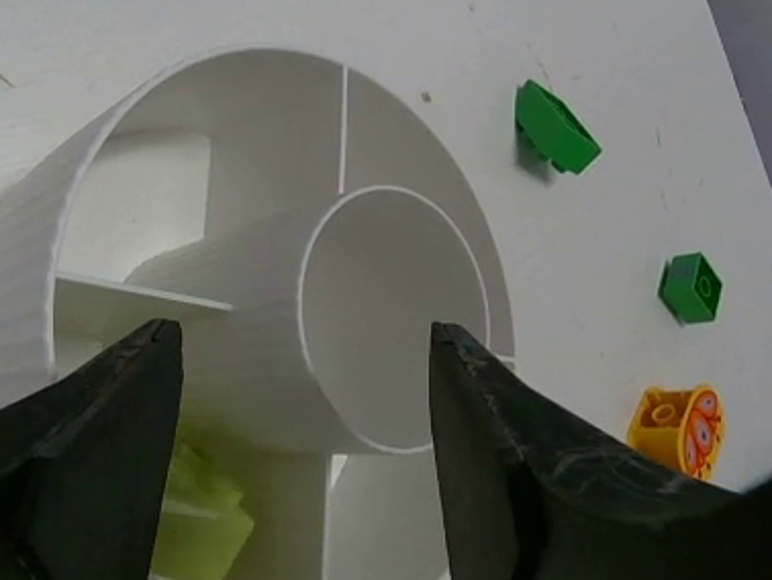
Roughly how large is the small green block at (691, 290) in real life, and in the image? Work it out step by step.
Real size ≈ 4.4 cm
Edge pixels: (691, 254), (691, 323)
Size in the image = 323 - 254 = 69 px
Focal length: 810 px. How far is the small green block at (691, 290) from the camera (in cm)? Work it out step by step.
Depth = focal length × real size / size in the image = 810 × 4.4 / 69 = 51.7 cm
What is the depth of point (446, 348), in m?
0.13
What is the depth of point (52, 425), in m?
0.09
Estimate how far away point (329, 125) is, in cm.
22.0
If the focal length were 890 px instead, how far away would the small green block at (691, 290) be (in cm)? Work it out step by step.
Depth = focal length × real size / size in the image = 890 × 4.4 / 69 = 56.8 cm
